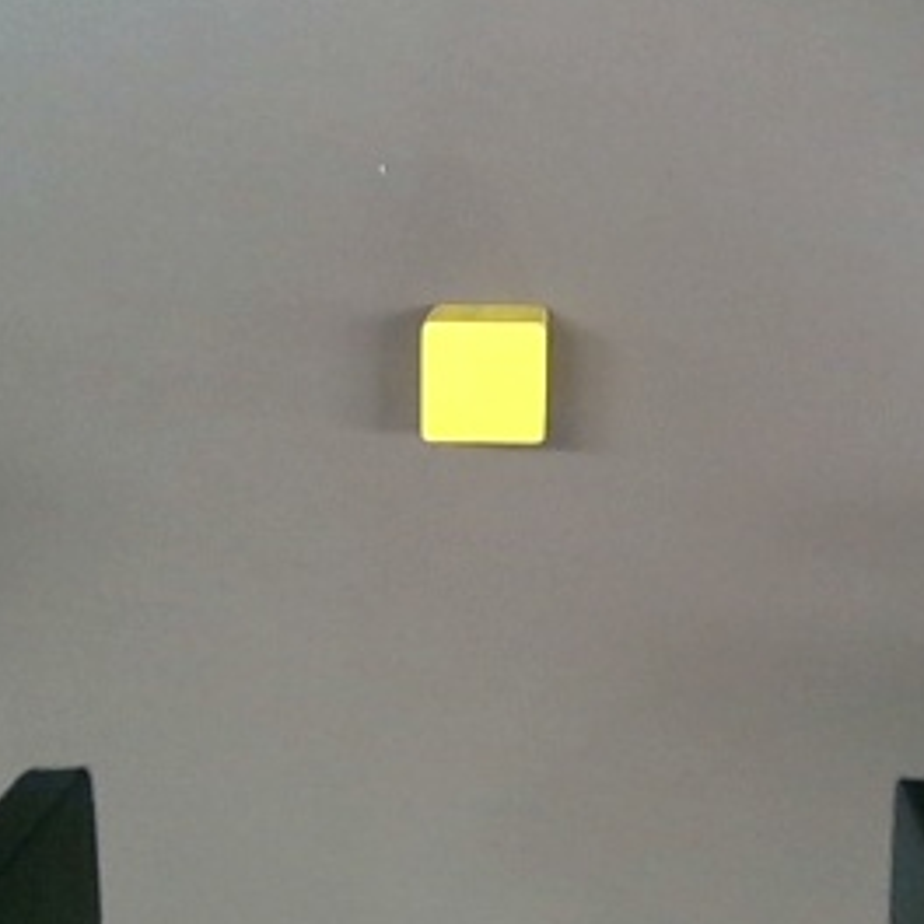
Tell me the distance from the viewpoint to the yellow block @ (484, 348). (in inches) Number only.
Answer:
21.2
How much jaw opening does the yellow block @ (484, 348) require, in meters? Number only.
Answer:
0.050
